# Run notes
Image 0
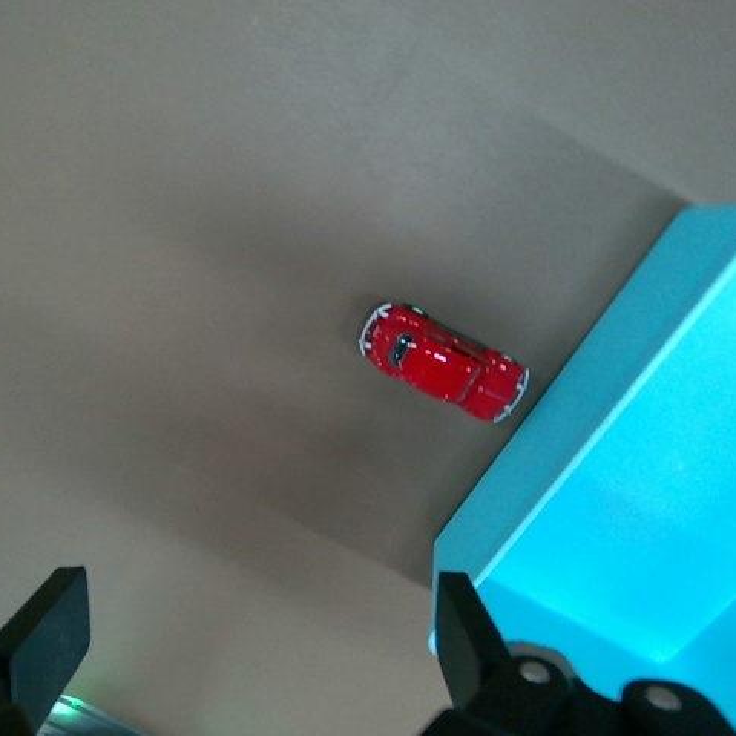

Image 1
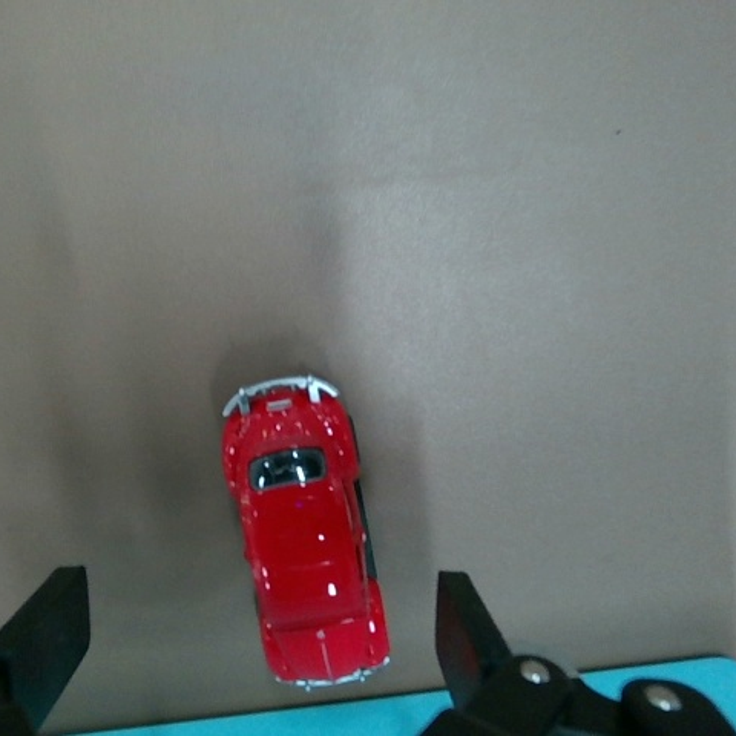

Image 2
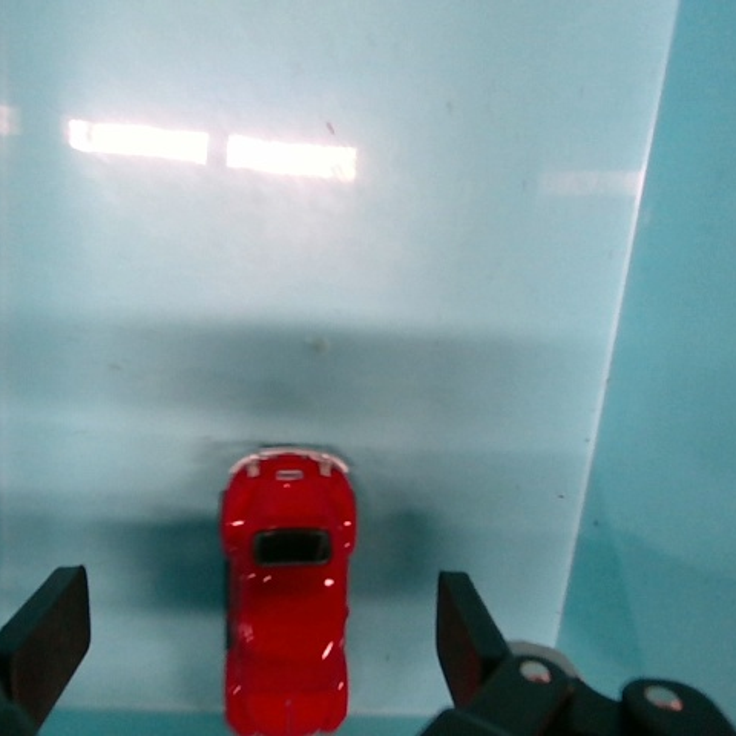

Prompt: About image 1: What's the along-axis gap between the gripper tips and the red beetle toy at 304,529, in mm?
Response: 23 mm.

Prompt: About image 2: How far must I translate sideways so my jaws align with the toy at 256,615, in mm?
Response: 5 mm to the left.

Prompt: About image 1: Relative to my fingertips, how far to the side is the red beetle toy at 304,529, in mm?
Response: 10 mm to the right.

